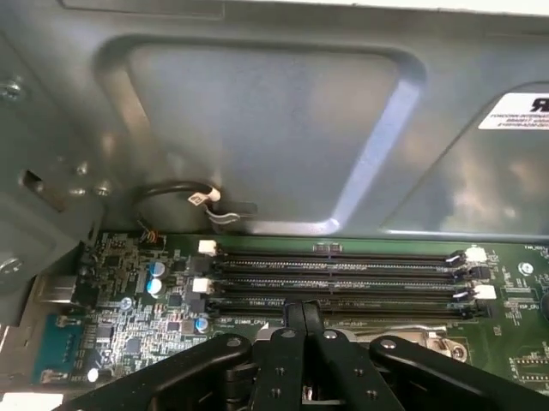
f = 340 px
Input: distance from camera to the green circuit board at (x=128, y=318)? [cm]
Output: Somewhere near 17.7cm.
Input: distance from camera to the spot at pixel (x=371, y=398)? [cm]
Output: Somewhere near 7.8cm.
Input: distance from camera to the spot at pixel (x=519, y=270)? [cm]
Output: Somewhere near 19.9cm.
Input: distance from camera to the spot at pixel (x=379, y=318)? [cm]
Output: Somewhere near 18.3cm.
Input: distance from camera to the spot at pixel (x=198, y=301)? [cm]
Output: Somewhere near 16.6cm.
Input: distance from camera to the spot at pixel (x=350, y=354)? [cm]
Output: Somewhere near 10.1cm.
